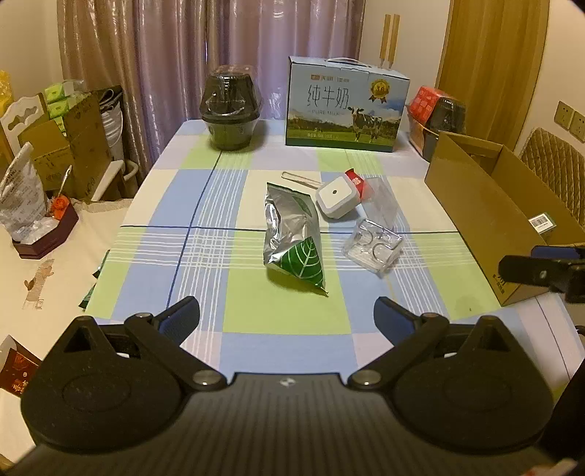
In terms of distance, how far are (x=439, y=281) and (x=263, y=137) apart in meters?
0.511

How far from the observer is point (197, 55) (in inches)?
46.43

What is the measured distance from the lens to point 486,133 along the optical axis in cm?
77.5

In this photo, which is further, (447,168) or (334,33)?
(334,33)

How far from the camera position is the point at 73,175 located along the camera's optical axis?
82.3cm

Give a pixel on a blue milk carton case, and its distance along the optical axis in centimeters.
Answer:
(346,106), 55.6 centimeters

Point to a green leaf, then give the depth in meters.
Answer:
[303, 259], 0.333 meters

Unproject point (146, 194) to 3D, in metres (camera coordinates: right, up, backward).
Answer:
(-0.263, 0.071, -0.460)

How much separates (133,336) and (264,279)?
0.273 meters

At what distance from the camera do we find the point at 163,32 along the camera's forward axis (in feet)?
3.503

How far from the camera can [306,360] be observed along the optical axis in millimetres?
269

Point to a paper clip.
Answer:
(300, 178)

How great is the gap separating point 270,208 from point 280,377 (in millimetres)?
355

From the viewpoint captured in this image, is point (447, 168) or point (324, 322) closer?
point (324, 322)

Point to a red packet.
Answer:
(354, 181)

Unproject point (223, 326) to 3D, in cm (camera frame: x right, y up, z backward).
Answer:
(-7.3, -10.7, -29.3)

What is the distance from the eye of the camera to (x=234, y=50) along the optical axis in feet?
3.976

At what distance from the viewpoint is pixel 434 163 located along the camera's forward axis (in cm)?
50.7

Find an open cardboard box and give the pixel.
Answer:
[475, 205]

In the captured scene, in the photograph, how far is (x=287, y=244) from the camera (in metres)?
0.339

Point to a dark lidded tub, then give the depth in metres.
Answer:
(230,110), 0.502 metres

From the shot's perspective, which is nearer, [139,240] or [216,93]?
[139,240]

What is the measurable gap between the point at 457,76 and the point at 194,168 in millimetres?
819
